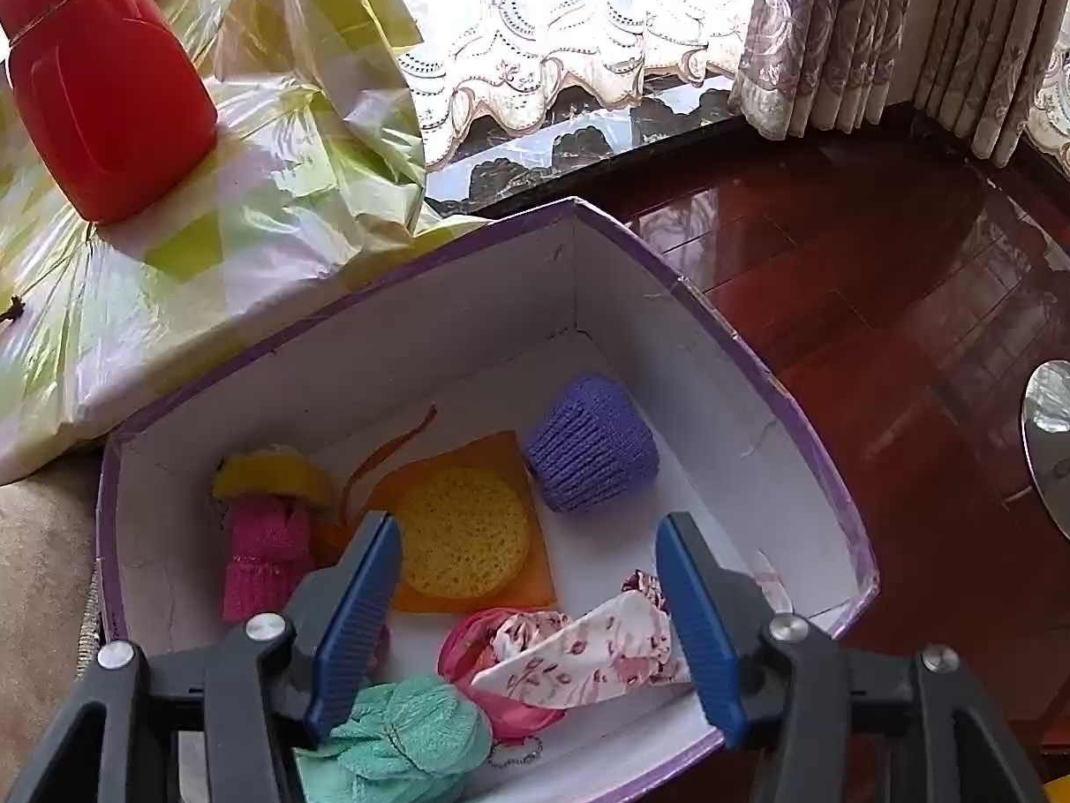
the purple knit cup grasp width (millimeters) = 64
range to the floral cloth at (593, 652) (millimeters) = 222
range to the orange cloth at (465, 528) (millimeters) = 290
